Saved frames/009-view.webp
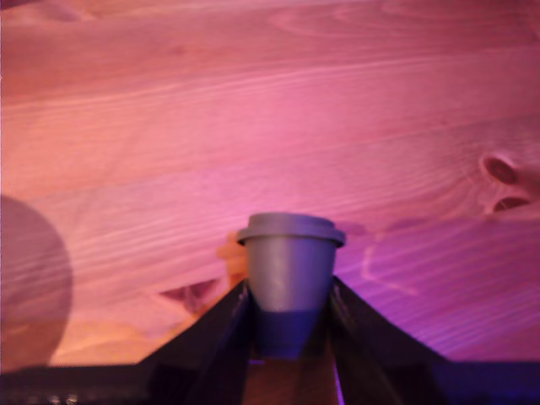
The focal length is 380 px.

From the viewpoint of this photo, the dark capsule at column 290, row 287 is 0.110m away.
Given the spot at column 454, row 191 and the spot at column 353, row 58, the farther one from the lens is the spot at column 353, row 58.
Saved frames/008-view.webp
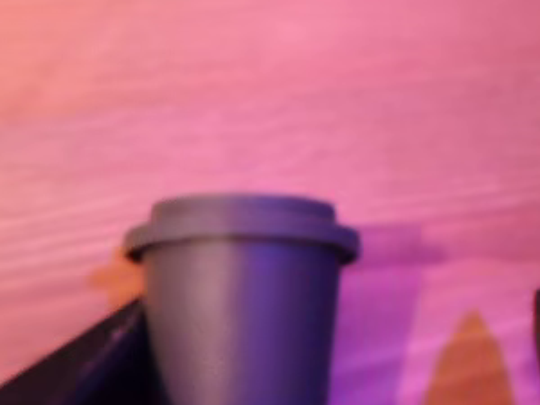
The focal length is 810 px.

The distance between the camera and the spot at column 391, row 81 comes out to 0.170m.
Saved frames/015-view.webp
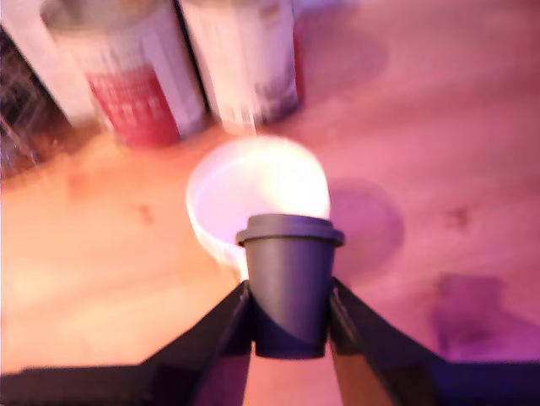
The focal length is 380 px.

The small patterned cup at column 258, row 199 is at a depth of 0.274m.
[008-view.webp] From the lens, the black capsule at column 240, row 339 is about 0.115m away.
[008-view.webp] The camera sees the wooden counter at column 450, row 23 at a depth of 0.179m.
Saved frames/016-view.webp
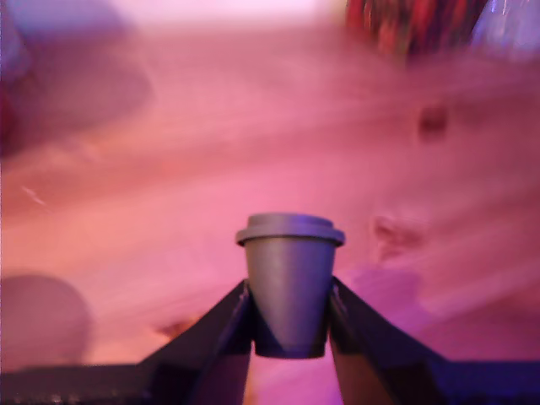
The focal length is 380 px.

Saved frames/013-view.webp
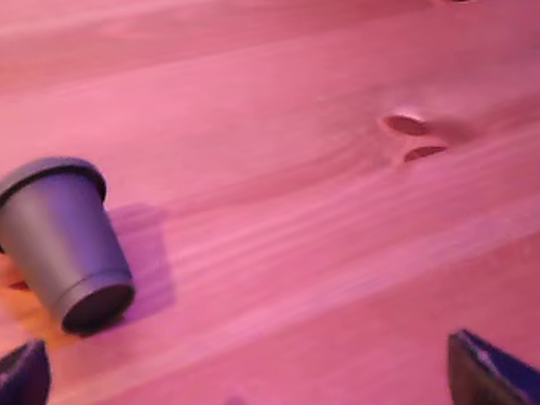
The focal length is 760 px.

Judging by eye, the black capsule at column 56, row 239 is 0.192m from the camera.
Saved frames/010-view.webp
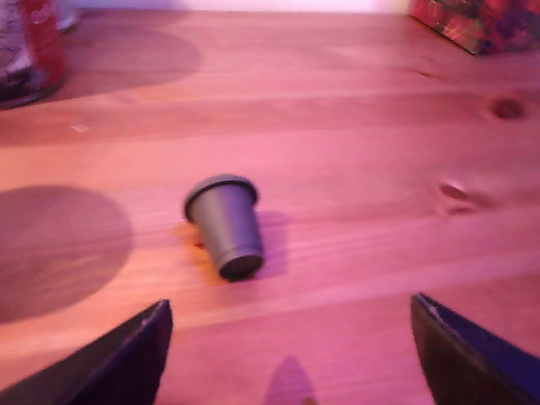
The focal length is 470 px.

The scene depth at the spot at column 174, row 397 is 0.168m.
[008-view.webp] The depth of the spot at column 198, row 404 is 0.114m.
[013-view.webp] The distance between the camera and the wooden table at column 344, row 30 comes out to 0.353m.
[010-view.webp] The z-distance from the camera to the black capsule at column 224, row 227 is 0.203m.
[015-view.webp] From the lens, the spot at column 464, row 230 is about 0.285m away.
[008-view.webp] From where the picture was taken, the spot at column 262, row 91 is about 0.166m away.
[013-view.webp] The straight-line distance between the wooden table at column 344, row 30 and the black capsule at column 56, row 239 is 0.204m.
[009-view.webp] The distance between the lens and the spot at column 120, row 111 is 0.166m.
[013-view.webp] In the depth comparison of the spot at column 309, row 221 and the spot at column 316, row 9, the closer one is the spot at column 309, row 221.
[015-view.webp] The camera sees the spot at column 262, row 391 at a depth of 0.235m.
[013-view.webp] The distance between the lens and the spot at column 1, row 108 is 0.278m.
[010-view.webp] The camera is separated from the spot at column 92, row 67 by 0.362m.
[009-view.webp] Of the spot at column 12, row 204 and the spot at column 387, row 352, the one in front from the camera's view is the spot at column 387, row 352.
